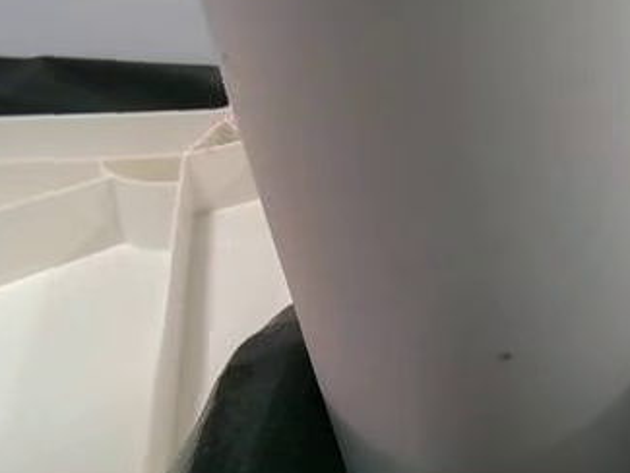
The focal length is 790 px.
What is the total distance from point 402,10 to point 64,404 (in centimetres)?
21.9

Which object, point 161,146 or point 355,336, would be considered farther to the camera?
point 161,146

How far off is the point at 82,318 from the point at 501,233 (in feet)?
0.81

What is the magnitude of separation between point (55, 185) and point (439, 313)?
302 millimetres

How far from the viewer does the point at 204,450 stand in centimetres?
6.8

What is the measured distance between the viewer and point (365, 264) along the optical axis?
0.06 meters

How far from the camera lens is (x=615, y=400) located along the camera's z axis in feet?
0.21

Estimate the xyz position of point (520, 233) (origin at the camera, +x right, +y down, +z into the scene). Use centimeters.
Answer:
(1.5, 0.0, 5.7)

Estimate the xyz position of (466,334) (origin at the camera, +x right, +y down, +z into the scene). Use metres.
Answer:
(0.012, 0.008, 0.060)

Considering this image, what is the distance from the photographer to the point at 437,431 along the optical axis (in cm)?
6.4

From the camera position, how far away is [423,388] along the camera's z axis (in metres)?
0.06

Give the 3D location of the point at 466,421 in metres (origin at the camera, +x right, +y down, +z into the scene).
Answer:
(0.012, 0.015, 0.063)

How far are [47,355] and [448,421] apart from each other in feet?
0.74

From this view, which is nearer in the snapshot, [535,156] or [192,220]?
[535,156]

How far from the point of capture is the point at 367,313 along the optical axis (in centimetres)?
6.2

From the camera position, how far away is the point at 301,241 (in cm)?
6.5

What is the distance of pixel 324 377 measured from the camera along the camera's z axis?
70mm

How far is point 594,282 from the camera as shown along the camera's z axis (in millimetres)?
59

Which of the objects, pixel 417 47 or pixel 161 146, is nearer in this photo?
pixel 417 47
